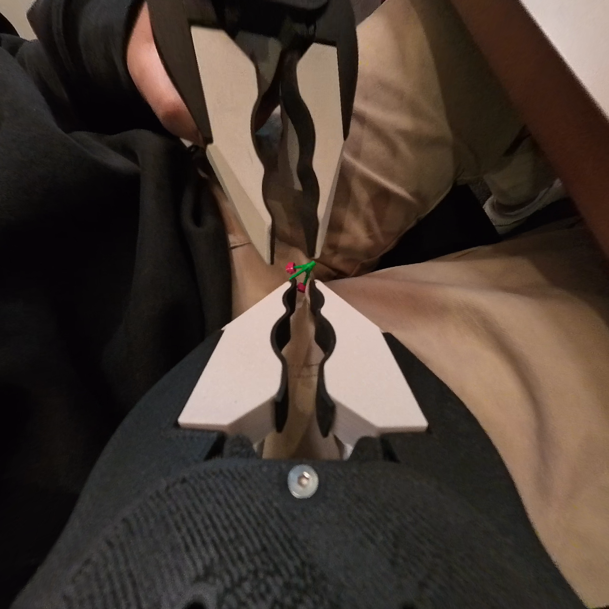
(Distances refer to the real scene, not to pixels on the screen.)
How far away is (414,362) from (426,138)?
0.184m

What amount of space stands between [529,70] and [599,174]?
1.74 inches

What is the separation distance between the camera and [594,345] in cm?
9.2

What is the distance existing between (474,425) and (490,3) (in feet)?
0.477

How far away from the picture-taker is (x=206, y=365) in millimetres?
80

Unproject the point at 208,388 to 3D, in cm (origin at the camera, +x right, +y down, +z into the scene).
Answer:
(-2.7, 2.4, 7.3)

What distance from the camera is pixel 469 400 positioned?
108 millimetres

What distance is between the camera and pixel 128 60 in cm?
14.2

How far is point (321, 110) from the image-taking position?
0.420 feet

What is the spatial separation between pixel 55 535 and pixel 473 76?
339mm

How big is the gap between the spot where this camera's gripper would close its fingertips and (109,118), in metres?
0.201

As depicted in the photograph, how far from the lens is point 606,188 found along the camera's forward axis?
7.1cm

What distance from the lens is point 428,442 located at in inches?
2.38

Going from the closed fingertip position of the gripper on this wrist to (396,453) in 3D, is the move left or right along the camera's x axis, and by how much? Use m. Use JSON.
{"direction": "right", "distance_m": 0.021}

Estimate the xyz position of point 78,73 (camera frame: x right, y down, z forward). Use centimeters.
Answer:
(-14.8, -15.1, 16.7)

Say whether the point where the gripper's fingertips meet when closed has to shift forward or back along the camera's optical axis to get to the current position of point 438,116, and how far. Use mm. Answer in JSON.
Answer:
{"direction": "forward", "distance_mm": 29}

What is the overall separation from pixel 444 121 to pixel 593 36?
0.130 meters

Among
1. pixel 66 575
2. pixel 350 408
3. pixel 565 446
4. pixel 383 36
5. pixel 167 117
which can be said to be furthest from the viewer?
pixel 383 36

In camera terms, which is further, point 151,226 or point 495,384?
point 151,226

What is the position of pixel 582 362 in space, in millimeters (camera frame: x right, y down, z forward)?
(101, 21, 93)

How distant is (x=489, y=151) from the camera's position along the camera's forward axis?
0.686 feet

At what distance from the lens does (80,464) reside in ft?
0.347

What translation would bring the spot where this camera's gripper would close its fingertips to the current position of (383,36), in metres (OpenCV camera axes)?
(0.056, -0.176, 0.028)

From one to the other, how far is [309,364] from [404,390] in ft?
0.267

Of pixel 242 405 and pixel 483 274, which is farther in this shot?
pixel 483 274

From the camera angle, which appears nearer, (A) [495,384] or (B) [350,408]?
(B) [350,408]

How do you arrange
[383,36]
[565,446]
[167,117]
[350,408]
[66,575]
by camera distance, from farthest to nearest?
[383,36] → [167,117] → [565,446] → [350,408] → [66,575]
